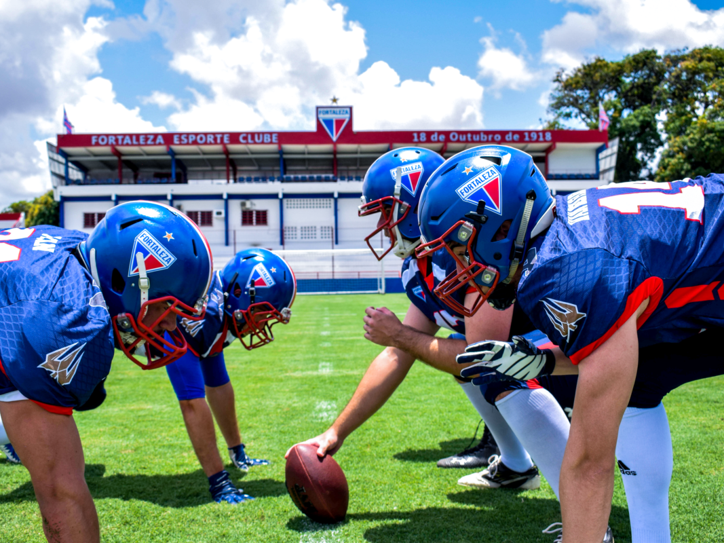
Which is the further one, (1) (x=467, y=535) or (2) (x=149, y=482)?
(2) (x=149, y=482)

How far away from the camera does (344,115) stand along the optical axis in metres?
34.0

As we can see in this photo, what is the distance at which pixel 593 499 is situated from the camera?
159cm

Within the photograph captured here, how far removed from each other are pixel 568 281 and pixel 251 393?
511 cm

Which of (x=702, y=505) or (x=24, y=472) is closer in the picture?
(x=702, y=505)

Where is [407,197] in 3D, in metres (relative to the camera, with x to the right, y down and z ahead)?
(0.28, -0.46, 3.45)

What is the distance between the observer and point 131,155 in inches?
1401

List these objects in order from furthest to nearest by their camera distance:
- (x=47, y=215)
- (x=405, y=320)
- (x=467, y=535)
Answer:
(x=47, y=215)
(x=405, y=320)
(x=467, y=535)

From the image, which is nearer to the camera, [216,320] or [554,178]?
[216,320]

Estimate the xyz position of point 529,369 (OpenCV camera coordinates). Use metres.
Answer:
(0.59, 0.35, 1.98)

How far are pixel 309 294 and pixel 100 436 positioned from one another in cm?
2121

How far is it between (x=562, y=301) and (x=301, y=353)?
7.53 metres

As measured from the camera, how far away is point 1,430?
123 inches

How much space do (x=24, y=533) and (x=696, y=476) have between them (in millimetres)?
3753

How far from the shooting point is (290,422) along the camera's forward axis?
4.95 meters

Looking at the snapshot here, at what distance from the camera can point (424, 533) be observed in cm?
277

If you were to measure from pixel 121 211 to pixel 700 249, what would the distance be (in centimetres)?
203

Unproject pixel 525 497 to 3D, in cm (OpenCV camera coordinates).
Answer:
(95, 132, 325)

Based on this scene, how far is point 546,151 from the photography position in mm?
35276

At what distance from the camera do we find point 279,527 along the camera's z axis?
291 cm

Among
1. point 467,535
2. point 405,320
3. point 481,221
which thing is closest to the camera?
point 481,221

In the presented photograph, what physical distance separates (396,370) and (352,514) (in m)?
0.81

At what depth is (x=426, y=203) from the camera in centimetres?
204
